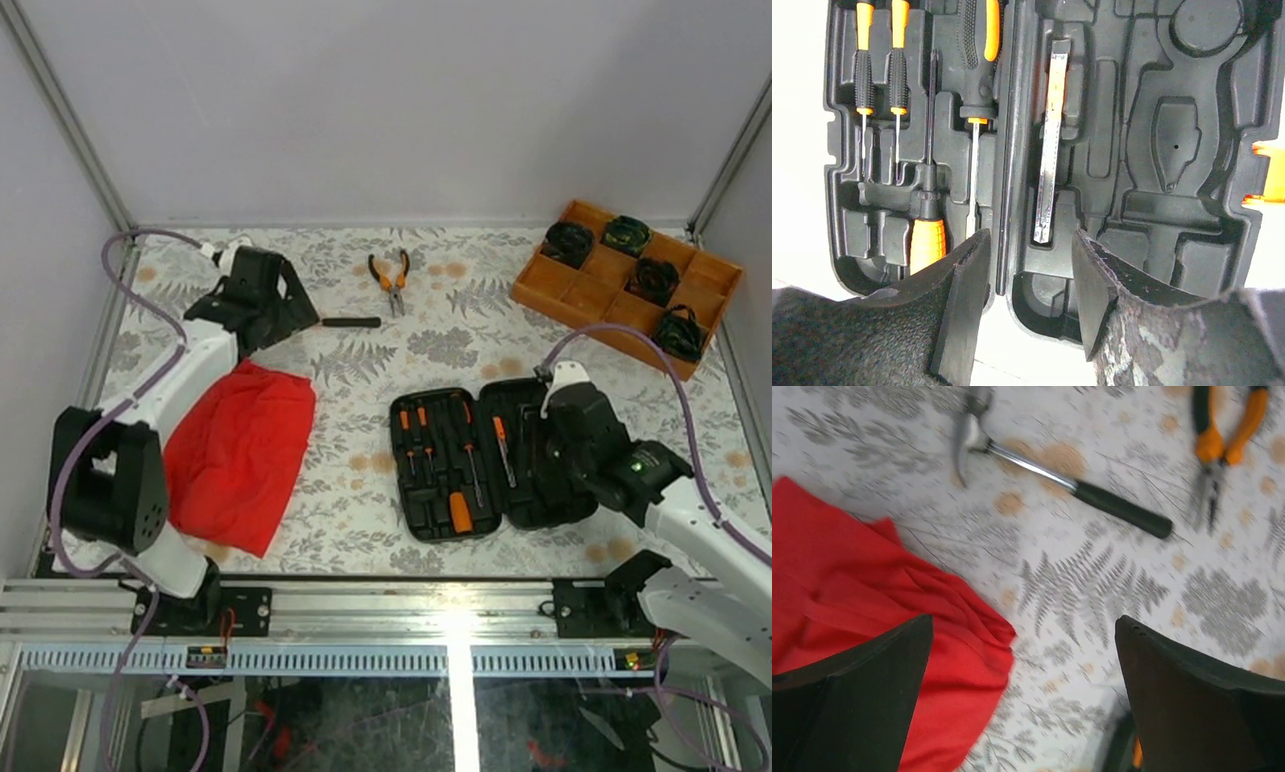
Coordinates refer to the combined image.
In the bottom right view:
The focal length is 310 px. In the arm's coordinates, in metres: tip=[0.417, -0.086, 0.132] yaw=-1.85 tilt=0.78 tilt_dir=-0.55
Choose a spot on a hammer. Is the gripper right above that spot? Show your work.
Hammer: at (1053, 476)
Spot straight below the gripper: (986, 587)
Gap right in the image ≈ 0.054 m
Gap up in the image ≈ 0.094 m
Image right, in the arm's axes = (cos(yaw), sin(yaw)) = (cos(-1.85), sin(-1.85)) = (-0.276, -0.961)
Image up, in the arm's axes = (-sin(yaw), cos(yaw)) = (0.961, -0.276)
Move = gap right · image right + gap up · image up = 0.054 · (-0.276, -0.961) + 0.094 · (0.961, -0.276) = (0.075, -0.078) m
Target = tip + move = (0.417, -0.086) + (0.075, -0.078) = (0.492, -0.164) m
Length of the move = √(0.075² + (-0.078)²) = 0.108 m
Lined up (within 0.02 m)? 0.108 ≥ 0.02, so no
